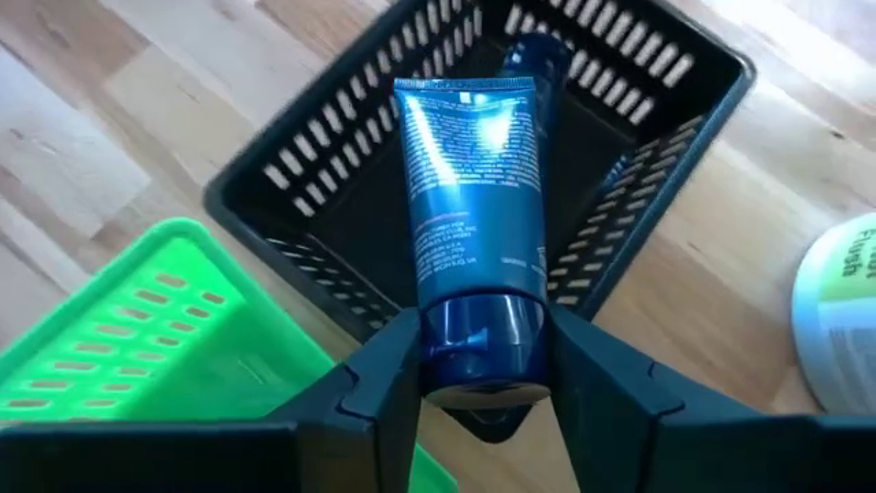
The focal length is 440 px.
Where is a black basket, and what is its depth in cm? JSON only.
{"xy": [308, 197], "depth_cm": 16.3}
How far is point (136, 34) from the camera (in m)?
0.199
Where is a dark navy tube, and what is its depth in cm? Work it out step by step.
Location: (467, 115)
Edges: (464, 79), (485, 407)
Apparent span = sqrt((485 - 464)^2 + (407 - 79)^2) = 329 px
Physical span ≈ 8.9 cm
Distance from the camera = focal length * physical span / apparent span = 440 * 8.9 / 329 = 11.9 cm
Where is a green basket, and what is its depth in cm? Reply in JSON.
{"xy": [169, 344], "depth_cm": 15.3}
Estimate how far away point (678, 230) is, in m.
0.193
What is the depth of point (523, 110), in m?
0.126
